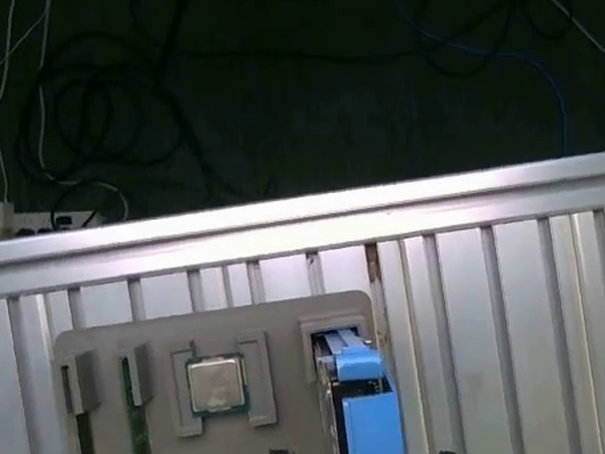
Is the disk at 366,425 at a shallower depth than the grey holder at 286,328?
=> Yes.
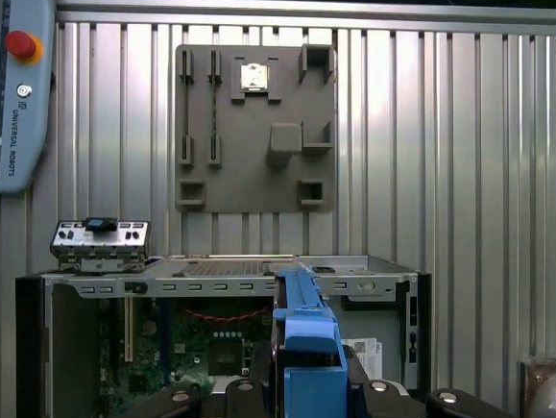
Is the disk at 307,363 at a shallower depth than the point at 198,140?
=> Yes.
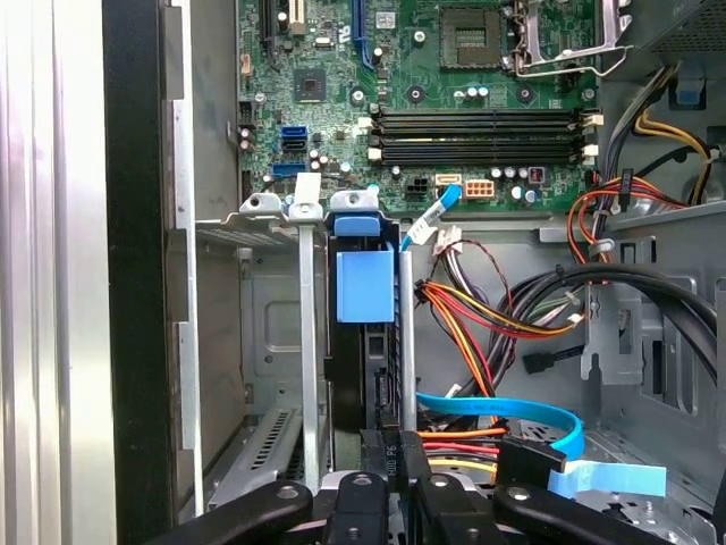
Is the disk at 363,341 at a shallower depth than the motherboard at 454,102?
=> Yes.
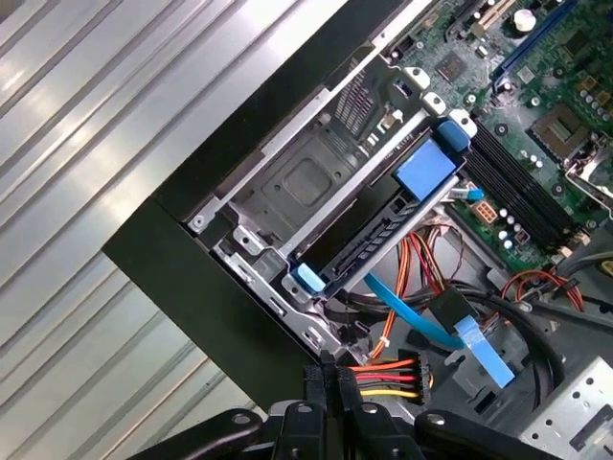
Is the point at 428,112 at a shallower depth than the point at 89,196?
=> Yes.
